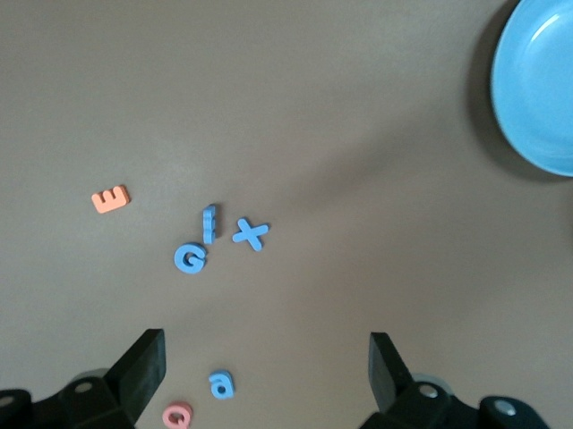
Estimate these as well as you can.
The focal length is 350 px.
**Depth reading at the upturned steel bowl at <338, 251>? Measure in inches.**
no upturned steel bowl in this image

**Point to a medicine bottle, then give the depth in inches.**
no medicine bottle in view

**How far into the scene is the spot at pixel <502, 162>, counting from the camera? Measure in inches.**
14.1 inches

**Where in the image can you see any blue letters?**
<189, 260>

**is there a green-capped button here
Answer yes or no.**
no

